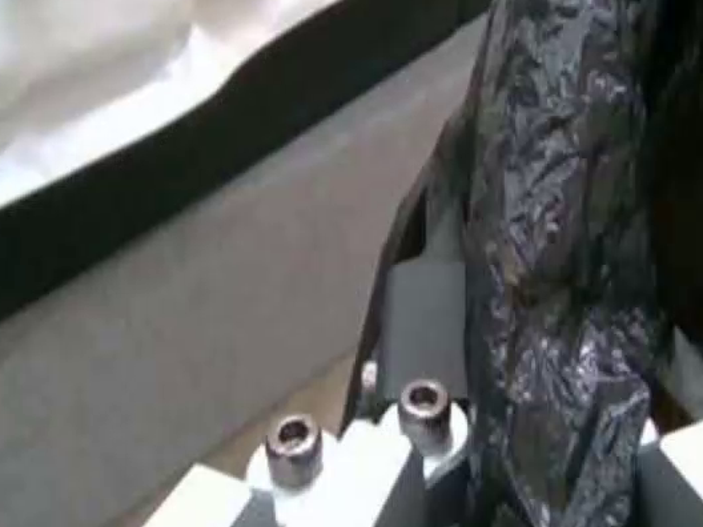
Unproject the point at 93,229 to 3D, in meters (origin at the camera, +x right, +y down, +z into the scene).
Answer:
(-0.150, -0.015, 0.400)

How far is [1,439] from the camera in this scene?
0.437 m

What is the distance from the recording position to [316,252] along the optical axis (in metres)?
0.542

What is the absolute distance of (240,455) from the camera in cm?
56.0

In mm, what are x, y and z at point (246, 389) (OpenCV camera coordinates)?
(-85, 77, 553)

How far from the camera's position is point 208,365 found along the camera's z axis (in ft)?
1.696

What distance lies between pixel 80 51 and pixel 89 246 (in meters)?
0.136

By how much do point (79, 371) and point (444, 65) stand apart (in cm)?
34.9

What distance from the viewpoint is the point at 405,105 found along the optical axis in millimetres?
552

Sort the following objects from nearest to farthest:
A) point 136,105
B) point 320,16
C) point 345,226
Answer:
point 136,105 < point 320,16 < point 345,226

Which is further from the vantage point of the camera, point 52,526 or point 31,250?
point 52,526

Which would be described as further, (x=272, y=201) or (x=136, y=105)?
(x=272, y=201)

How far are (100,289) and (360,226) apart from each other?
0.705 ft

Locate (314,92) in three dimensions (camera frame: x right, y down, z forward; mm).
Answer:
(-26, -97, 493)

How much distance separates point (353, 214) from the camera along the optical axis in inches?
21.88

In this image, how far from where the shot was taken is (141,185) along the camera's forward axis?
0.414 metres

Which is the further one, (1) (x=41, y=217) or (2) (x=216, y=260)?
(2) (x=216, y=260)

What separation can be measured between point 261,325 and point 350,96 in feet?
0.509

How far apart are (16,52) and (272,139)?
8.69 inches

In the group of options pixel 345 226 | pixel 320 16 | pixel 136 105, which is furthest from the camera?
pixel 345 226

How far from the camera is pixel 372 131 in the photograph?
53.5 centimetres

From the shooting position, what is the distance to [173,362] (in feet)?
1.623

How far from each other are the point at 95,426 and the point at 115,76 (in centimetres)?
23.2
